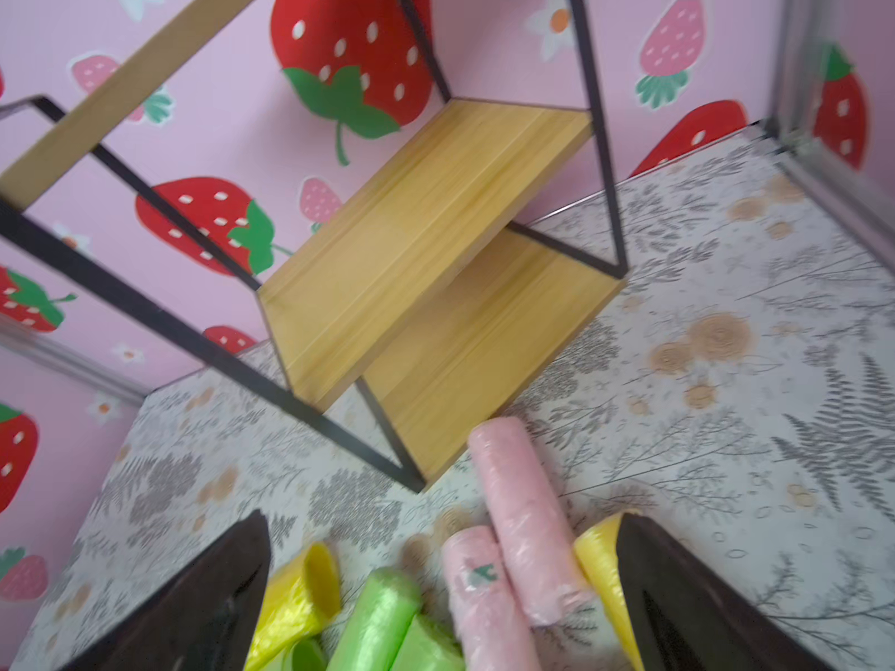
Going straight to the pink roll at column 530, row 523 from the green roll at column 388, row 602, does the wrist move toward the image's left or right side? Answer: right
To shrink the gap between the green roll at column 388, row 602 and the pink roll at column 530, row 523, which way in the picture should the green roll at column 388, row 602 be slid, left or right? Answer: right
